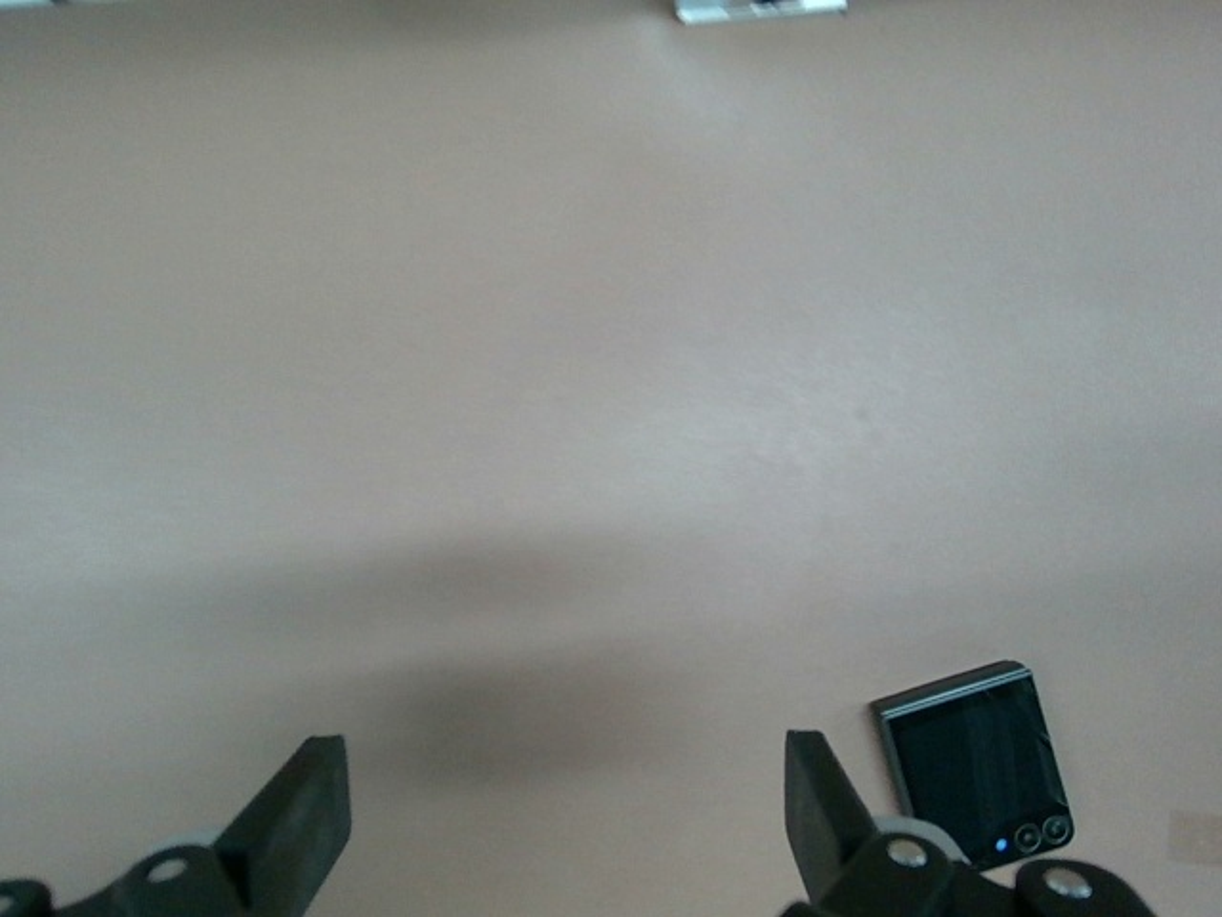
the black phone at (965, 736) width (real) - 0.075 m
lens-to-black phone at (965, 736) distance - 0.340 m
